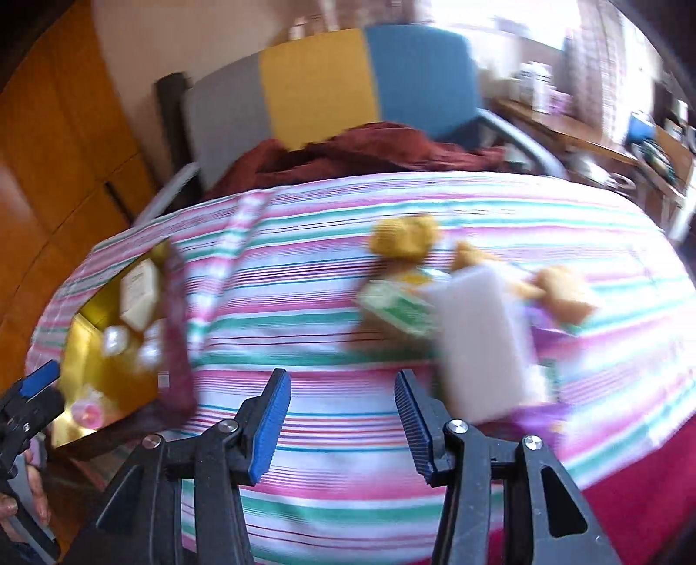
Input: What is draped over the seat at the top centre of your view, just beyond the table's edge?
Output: A dark reddish-brown cloth
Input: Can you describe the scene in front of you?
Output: I'm looking across a table covered with a striped cloth, with a pile of blurred packets and other items on the right and an open container with a gold-coloured inside on the left. Behind the table is a chair, and there are curtains and a bright window in the background. My two gripper fingers reach in from the bottom.
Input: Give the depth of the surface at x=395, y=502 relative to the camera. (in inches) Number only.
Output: 5.9
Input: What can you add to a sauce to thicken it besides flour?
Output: Cornstarch mixed with cold water
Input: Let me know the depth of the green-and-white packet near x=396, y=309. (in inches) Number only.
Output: 8.8
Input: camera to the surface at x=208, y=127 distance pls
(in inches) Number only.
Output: 31.1
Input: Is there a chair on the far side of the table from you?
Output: Yes, there is.
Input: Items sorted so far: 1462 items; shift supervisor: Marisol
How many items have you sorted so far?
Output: I have sorted 1462 items so far.
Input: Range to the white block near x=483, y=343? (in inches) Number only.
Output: 5.7
